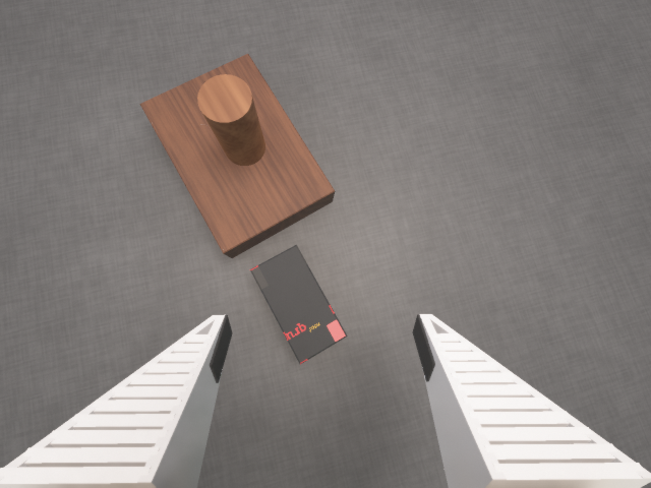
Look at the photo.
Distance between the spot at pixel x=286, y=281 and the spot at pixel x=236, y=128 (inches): 3.0
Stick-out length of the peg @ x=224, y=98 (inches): 1.6
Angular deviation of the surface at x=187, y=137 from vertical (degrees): 90
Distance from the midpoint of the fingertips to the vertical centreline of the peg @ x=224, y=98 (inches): 3.9
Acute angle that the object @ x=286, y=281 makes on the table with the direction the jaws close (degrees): 61
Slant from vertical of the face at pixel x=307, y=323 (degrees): 90
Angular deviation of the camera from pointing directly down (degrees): 11
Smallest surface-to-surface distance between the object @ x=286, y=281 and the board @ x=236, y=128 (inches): 0.5
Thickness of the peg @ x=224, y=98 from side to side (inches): 0.9
